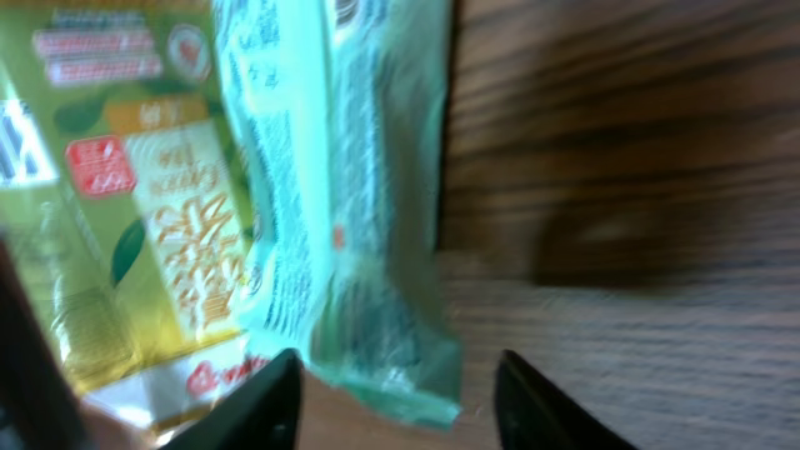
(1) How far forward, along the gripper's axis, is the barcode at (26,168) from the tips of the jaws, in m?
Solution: 0.025
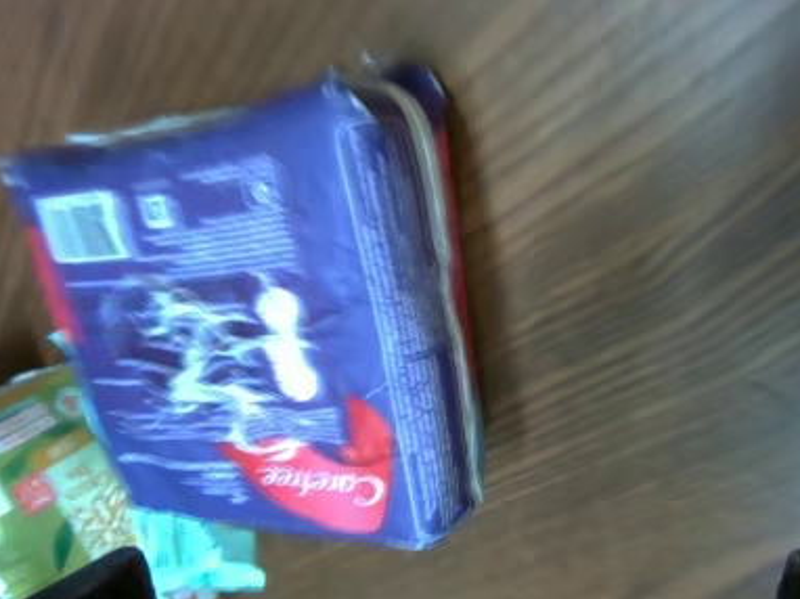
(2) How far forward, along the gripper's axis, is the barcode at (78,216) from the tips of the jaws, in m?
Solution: 0.112
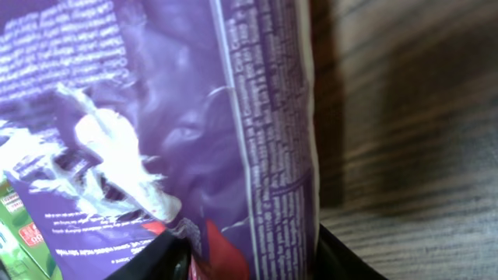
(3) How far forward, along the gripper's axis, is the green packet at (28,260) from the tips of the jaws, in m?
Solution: 0.055
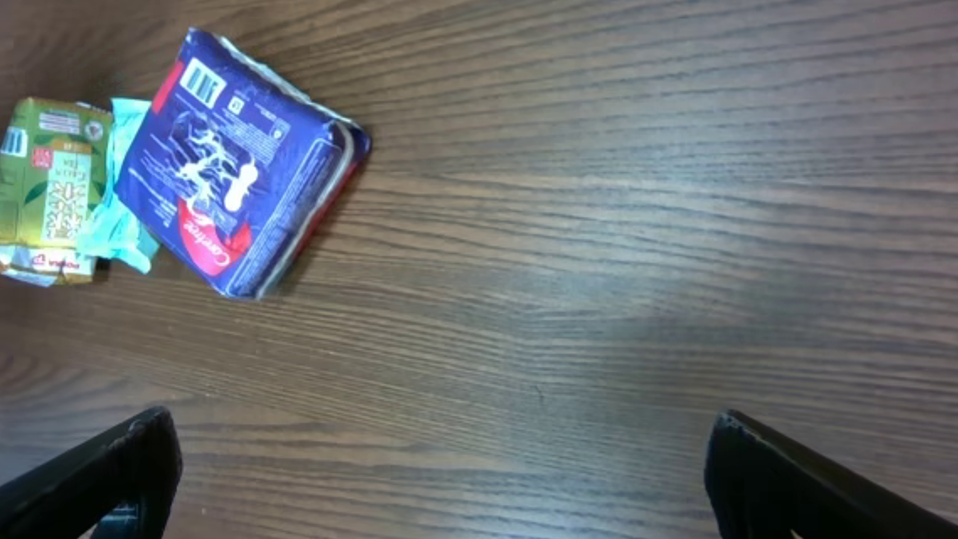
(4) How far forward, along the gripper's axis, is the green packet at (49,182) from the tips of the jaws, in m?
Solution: 0.305
